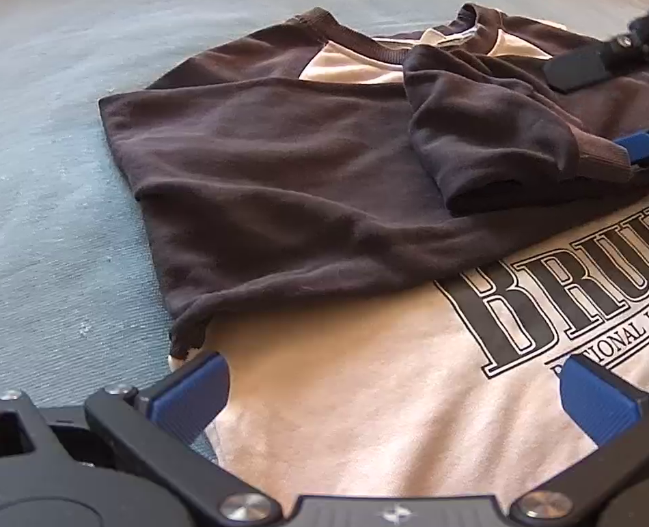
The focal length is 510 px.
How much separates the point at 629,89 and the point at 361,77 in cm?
21.9

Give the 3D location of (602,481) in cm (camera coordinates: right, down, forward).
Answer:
(3.8, 3.2, 5.9)

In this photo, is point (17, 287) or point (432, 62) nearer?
point (17, 287)

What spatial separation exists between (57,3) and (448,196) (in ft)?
1.309

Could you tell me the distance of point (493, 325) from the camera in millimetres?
208

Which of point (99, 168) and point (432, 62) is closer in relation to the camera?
point (99, 168)

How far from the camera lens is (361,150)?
273 mm

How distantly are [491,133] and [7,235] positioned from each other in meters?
0.253

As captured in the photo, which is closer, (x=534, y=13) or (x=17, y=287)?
(x=17, y=287)

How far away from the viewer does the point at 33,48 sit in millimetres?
329

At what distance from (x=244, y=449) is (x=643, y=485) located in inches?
5.02

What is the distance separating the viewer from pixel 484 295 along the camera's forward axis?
0.218 meters

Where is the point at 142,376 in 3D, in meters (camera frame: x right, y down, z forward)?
(-0.069, 0.042, 0.180)

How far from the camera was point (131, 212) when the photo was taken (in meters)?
0.229

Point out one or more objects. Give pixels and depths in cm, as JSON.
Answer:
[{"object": "sweatshirt", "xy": [374, 390], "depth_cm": 18.4}, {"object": "bunched sleeve", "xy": [499, 125], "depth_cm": 24.8}]

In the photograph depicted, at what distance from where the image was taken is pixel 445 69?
301 millimetres

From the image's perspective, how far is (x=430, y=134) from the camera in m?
0.271

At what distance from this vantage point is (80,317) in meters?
0.193
